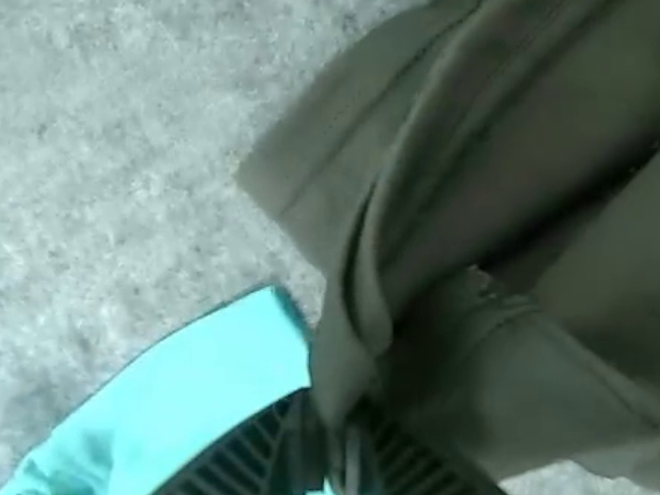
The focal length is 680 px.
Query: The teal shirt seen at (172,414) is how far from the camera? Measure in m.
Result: Close to 0.231 m.
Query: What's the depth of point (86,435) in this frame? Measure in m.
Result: 0.238 m, roughly.
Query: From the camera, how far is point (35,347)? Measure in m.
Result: The camera is 0.241 m from point (35,347).
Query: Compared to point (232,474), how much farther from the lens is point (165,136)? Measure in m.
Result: About 0.115 m.
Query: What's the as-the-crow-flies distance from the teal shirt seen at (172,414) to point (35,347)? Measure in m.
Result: 0.054 m or so.
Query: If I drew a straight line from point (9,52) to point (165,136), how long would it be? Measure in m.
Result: Around 0.055 m, point to point.
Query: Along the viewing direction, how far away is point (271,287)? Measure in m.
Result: Close to 0.218 m.
